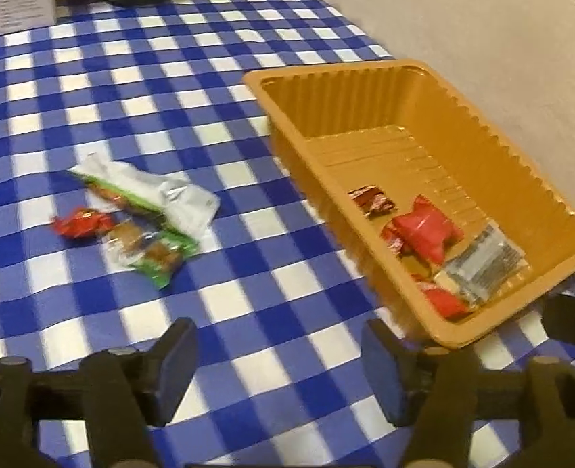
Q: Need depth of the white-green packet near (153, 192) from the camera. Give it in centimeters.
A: approximately 35.0 centimeters
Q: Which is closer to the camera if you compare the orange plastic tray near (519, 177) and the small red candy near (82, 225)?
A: the small red candy
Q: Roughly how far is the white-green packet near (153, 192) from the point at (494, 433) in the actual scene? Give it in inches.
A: approximately 11.4 inches
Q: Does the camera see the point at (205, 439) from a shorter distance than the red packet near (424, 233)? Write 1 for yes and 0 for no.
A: 1
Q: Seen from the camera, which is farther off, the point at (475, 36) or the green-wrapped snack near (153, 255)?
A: the point at (475, 36)
